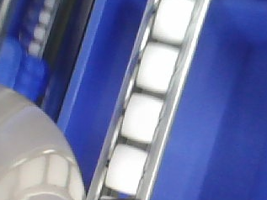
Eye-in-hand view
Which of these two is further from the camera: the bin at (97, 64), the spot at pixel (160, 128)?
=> The bin at (97, 64)
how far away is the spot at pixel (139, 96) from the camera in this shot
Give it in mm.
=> 281 millimeters
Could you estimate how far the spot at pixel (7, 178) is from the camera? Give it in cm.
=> 8.1 centimeters
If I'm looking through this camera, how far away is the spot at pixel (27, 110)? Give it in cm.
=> 11.7 centimeters
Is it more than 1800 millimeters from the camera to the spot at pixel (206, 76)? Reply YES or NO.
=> NO
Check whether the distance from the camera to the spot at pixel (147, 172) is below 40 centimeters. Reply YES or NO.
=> YES
